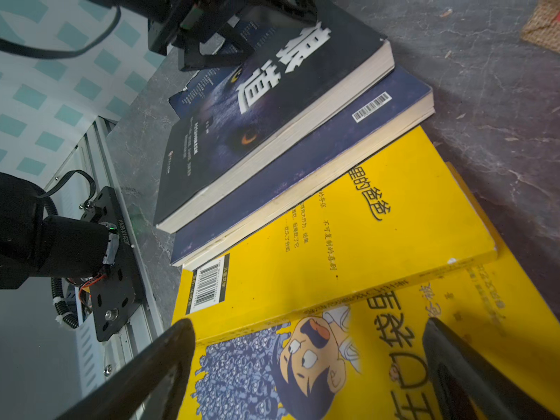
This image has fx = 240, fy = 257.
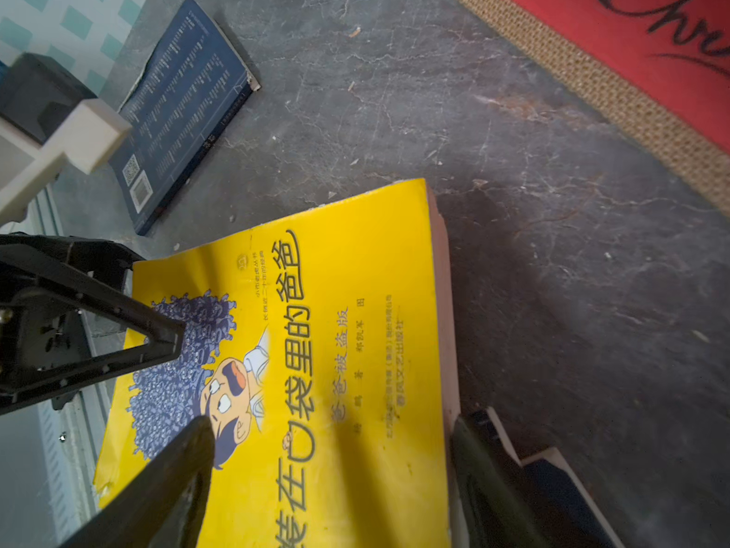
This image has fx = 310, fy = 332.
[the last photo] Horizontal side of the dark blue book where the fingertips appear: right
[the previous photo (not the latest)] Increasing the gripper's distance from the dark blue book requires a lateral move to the left.
